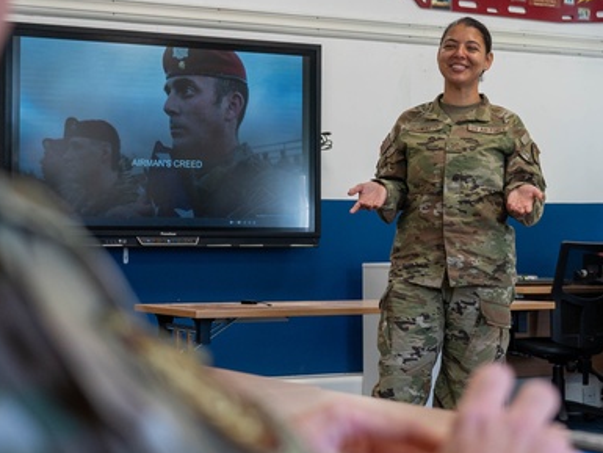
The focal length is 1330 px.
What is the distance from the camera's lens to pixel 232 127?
719 centimetres

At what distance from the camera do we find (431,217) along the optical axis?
5094 mm

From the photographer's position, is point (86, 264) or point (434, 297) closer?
point (86, 264)

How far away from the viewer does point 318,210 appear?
749 cm

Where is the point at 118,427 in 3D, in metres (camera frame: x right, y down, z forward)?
(-0.05, 0.06, 0.38)

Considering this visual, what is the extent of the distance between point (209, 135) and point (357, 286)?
4.31ft

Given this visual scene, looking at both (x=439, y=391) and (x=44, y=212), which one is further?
(x=439, y=391)

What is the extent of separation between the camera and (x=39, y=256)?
42 cm

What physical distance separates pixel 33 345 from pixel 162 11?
6839 millimetres

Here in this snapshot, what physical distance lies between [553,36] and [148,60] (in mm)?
2766

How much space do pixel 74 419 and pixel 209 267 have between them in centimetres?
685

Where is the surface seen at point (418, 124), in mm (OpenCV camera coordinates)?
(456, -398, 5177)

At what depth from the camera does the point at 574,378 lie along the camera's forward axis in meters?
7.50

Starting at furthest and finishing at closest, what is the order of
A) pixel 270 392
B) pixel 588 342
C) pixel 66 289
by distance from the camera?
pixel 588 342 > pixel 270 392 > pixel 66 289

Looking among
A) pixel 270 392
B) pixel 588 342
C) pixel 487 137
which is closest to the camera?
pixel 270 392

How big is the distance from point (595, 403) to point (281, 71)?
8.25 feet

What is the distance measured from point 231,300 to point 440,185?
2414mm

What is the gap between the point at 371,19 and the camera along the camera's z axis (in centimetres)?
775

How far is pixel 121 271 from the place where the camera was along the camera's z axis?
7095mm

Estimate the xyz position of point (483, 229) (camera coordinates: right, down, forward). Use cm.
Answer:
(68, 1, 503)

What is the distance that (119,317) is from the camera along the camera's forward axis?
45 cm

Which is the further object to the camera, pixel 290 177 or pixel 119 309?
pixel 290 177

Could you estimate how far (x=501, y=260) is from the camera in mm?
5026
